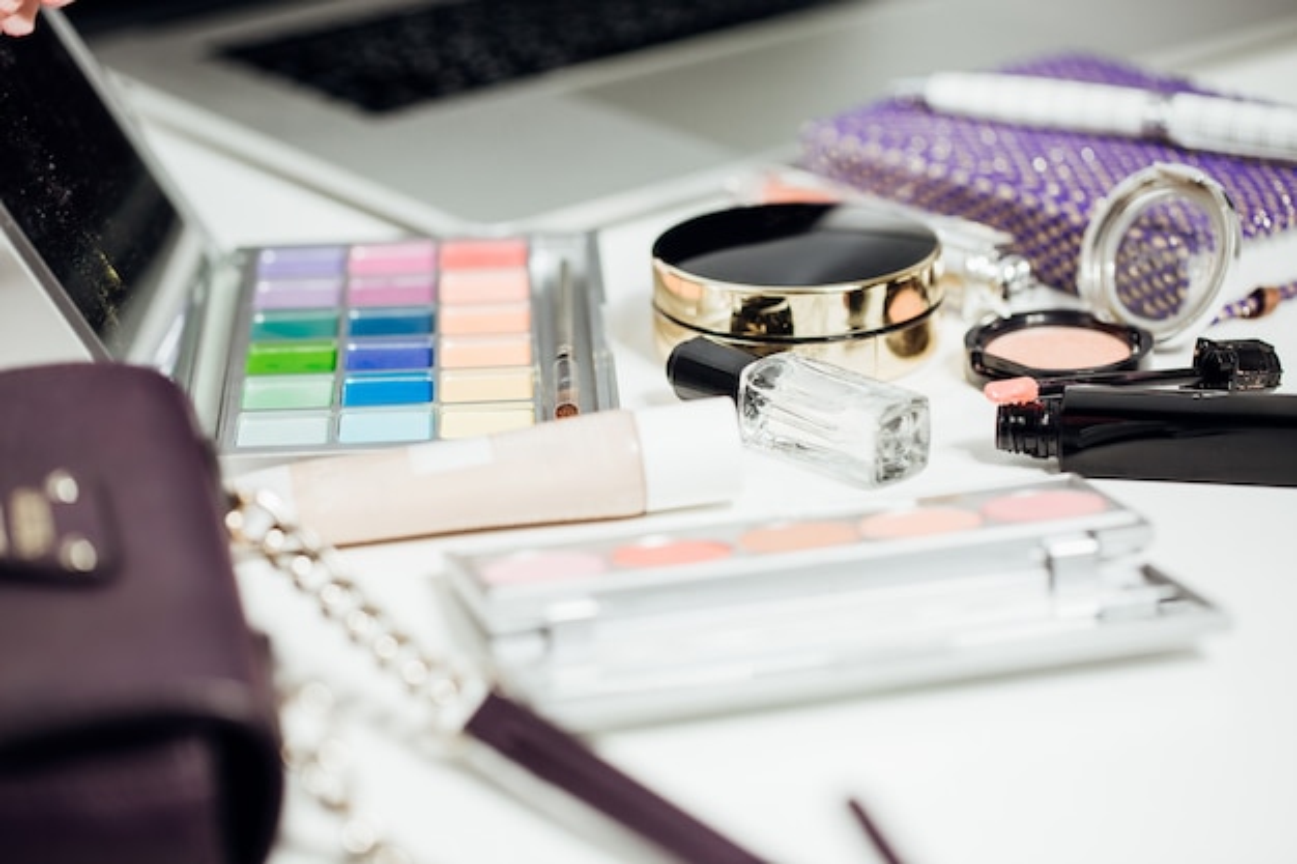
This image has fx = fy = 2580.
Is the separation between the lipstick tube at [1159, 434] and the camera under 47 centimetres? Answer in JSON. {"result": false}
